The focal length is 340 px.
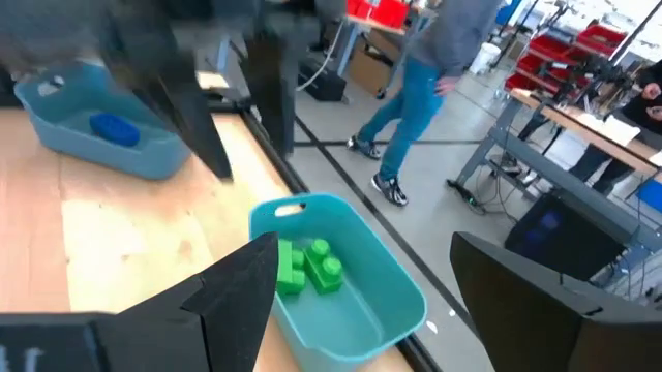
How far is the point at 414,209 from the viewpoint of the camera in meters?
2.15

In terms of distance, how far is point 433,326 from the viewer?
1.48 metres

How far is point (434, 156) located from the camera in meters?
2.89

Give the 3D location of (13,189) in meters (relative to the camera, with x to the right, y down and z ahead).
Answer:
(-0.364, 0.003, 0.378)

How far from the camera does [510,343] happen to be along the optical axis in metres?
0.08

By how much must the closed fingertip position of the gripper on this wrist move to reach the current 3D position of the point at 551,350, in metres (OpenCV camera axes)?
(0.032, 0.013, -0.045)

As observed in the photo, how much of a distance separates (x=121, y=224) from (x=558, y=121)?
2.31 meters

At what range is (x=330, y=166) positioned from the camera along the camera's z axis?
2200 millimetres

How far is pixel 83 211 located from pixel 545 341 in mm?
464

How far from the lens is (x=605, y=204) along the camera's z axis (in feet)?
5.99

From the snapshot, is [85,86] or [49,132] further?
[85,86]

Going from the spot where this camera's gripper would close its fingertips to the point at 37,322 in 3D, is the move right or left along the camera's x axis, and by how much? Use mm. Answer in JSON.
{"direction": "left", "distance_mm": 41}

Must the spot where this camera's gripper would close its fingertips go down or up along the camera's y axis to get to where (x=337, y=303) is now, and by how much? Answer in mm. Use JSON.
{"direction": "down", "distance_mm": 123}

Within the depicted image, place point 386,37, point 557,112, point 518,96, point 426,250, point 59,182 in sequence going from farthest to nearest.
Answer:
point 386,37, point 518,96, point 557,112, point 426,250, point 59,182

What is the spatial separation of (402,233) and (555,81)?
1.67m

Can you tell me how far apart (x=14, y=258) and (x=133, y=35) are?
0.32m

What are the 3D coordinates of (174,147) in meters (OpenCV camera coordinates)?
(-0.207, -0.052, 0.435)

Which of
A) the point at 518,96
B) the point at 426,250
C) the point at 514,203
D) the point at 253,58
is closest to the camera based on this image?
the point at 253,58

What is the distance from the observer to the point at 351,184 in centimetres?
212.7

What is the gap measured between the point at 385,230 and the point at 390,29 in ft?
6.19

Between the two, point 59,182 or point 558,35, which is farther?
point 558,35

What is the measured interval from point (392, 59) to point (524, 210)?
1901 millimetres

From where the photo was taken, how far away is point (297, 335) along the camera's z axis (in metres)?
0.31

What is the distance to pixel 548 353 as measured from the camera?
0.07 m

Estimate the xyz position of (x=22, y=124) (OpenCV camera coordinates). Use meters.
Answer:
(-0.431, -0.087, 0.460)

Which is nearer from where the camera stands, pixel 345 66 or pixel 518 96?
pixel 518 96

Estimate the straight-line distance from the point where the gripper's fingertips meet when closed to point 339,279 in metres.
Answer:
0.31
